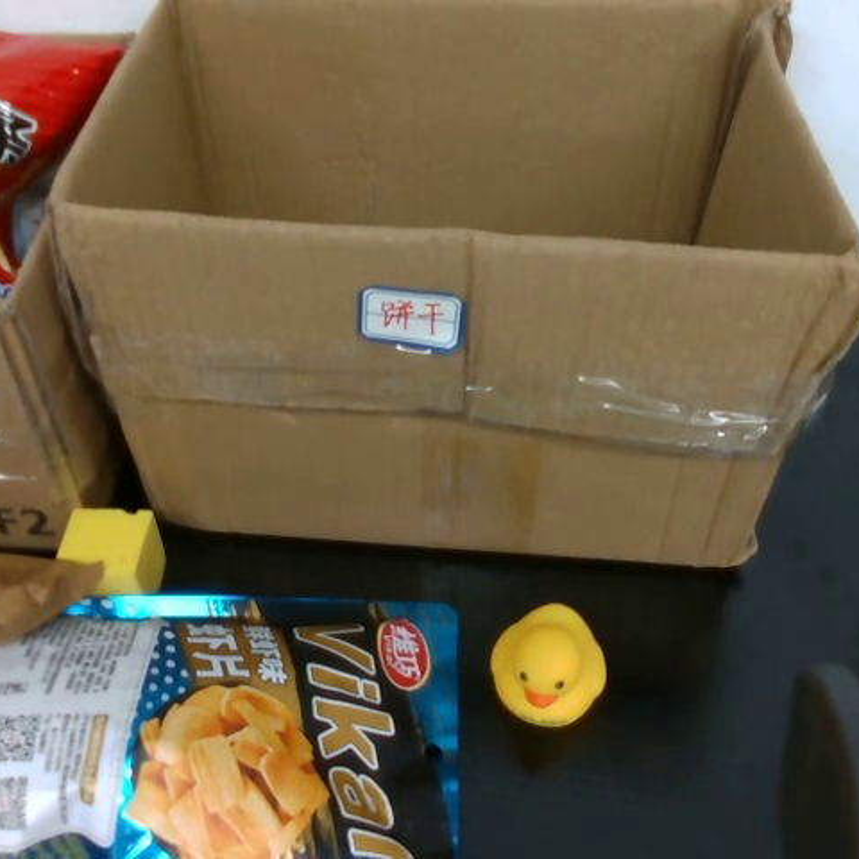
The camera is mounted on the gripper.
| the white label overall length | 3.7 centimeters |
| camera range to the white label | 39.2 centimeters |
